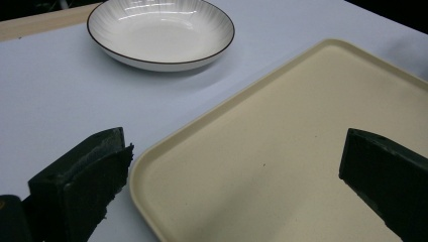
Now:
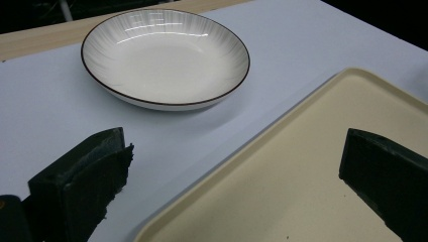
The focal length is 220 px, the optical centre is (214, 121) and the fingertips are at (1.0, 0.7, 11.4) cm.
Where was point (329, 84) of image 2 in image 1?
[308, 51]
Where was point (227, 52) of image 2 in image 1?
[216, 26]
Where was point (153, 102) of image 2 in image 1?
[152, 62]
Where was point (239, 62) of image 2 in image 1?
[226, 33]
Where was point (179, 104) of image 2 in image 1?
[174, 63]
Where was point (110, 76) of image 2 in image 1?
[114, 46]
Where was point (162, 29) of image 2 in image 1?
[156, 9]
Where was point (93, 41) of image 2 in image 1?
[96, 18]
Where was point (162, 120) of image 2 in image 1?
[159, 81]
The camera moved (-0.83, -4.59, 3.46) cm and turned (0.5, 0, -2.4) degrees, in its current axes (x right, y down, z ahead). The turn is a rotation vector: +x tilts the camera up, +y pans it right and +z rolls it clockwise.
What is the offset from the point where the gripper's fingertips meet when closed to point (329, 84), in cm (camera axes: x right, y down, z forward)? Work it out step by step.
Same point in image 1: (308, 51)
Lens distortion: small
With the camera's turn undone = (308, 51) rotated by (-0.5, 0, 2.4) degrees = (311, 57)
Disparity in y = 57 - 84 = -27 px
Pixels from centre = 57 - 121 = -64 px
Depth = (focal length × move down - pixels from centre × move ahead) / disparity = (220 × (-4.59) - (-64) × 3.46) / (-27) = (-1009.8 - (-221.44)) / (-27) = -788.36 / (-27) = 29.2 cm
Right of the camera ≈ 15.5 cm
Down from the camera ≈ -5.0 cm
Offset = (right, down, depth) - fingertips = (15.5, -5.0, 29.2) - (1.0, 0.7, 11.4) = (14.5, -5.7, 17.8) cm
Is that point where the fingertips would close? no
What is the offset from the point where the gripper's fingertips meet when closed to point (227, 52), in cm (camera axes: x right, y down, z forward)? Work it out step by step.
Same point in image 1: (216, 26)
Lens distortion: small
With the camera's turn undone = (216, 26) rotated by (-0.5, 0, 2.4) degrees = (220, 28)
Disparity in y = 28 - 52 = -24 px
Pixels from centre = 28 - 121 = -93 px
Depth = (focal length × move down - pixels from centre × move ahead) / disparity = (220 × (-4.59) - (-93) × 3.46) / (-24) = (-1009.8 - (-321.78)) / (-24) = -688.02 / (-24) = 28.7 cm
Right of the camera = (x - centre x) × depth / focal length = (227 - 214) × 28.7 / 220 = 1.7 cm
Down from the camera = (y - centre y) × depth / focal length = (52 - 121) × 28.7 / 220 = -9.0 cm
Offset = (right, down, depth) - fingertips = (1.7, -9.0, 28.7) - (1.0, 0.7, 11.4) = (0.7, -9.7, 17.3) cm
Is that point where the fingertips would close? no
